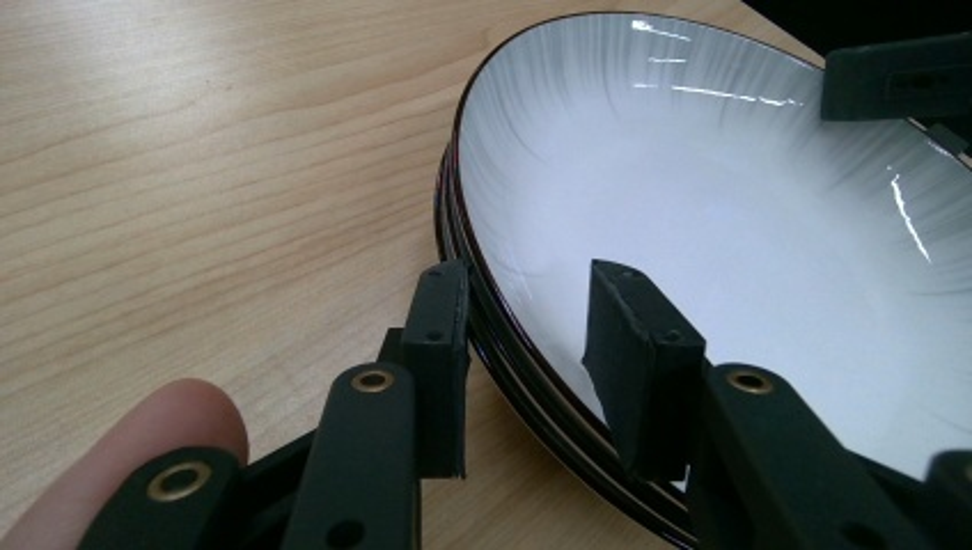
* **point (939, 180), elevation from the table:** 4.5 centimeters
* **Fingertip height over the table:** 3.7 centimeters
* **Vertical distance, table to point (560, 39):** 4.5 centimeters
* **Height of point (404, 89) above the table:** 0.0 centimeters
